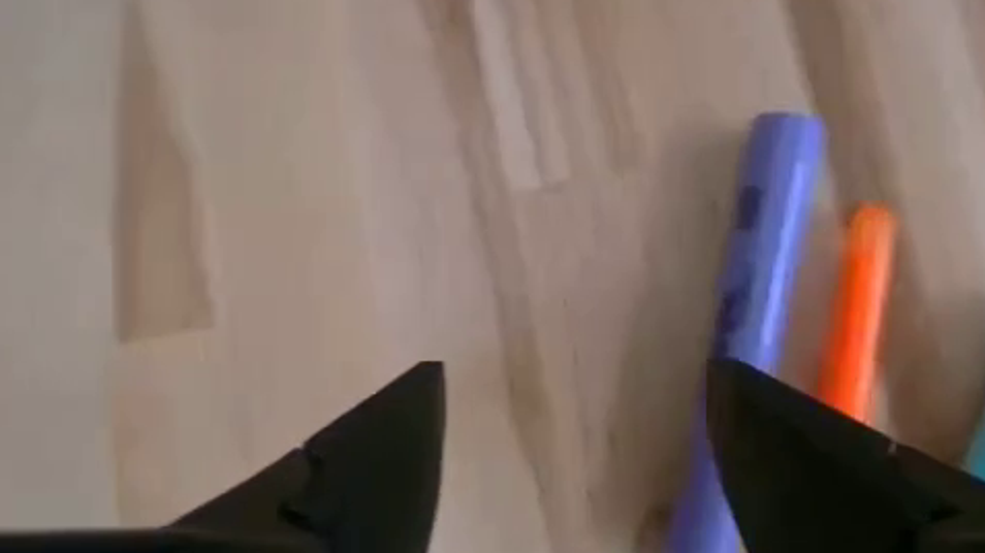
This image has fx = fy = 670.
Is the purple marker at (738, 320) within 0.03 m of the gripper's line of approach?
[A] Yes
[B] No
[B] No

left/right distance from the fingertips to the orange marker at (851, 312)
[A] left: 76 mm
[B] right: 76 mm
[B] right: 76 mm

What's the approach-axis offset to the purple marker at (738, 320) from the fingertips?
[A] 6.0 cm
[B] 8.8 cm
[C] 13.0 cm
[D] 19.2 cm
[A] 6.0 cm

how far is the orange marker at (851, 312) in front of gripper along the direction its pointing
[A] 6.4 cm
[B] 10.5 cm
[A] 6.4 cm

